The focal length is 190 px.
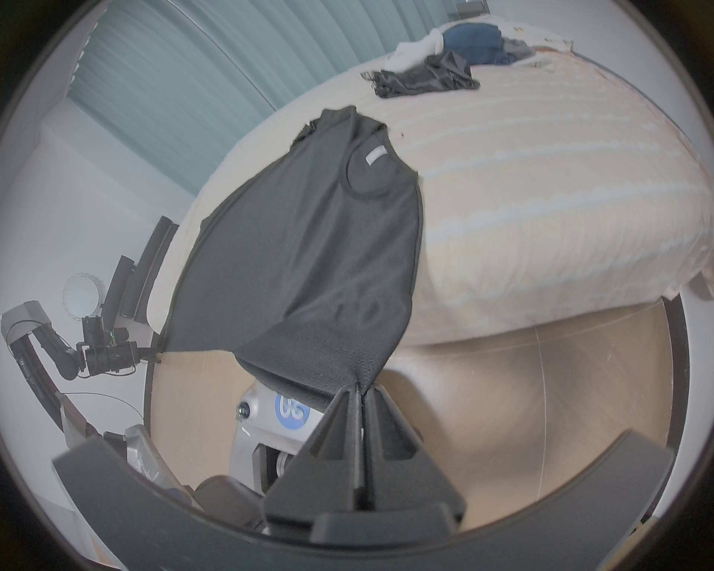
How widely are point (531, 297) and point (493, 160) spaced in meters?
0.149

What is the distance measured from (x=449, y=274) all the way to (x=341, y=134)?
0.335m

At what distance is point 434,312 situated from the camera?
0.634 feet

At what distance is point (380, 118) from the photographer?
0.287 metres

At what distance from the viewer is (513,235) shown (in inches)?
5.19

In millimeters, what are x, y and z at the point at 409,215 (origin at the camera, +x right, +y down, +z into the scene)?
(49, -64, 168)

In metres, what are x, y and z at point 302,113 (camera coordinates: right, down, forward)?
(-0.210, -0.660, 0.572)

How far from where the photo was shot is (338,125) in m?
0.334

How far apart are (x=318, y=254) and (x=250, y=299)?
0.127 metres

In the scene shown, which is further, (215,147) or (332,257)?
(215,147)

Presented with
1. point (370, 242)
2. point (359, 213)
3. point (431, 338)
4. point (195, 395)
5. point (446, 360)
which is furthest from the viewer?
point (195, 395)

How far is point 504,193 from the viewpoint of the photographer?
141mm

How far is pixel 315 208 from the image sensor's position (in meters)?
0.229

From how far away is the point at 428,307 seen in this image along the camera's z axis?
185 millimetres

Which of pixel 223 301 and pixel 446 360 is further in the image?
pixel 446 360

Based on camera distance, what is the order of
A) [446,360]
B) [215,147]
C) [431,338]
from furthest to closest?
[215,147], [446,360], [431,338]

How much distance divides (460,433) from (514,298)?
0.439 metres

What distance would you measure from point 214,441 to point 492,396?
1.339 meters

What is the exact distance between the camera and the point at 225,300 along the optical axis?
272mm

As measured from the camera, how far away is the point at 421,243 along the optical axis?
16.0 cm

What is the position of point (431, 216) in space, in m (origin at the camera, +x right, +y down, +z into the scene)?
(0.069, -0.064, 0.165)

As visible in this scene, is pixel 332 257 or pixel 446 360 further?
pixel 446 360

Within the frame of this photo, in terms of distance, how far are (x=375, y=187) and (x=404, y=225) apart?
0.079m
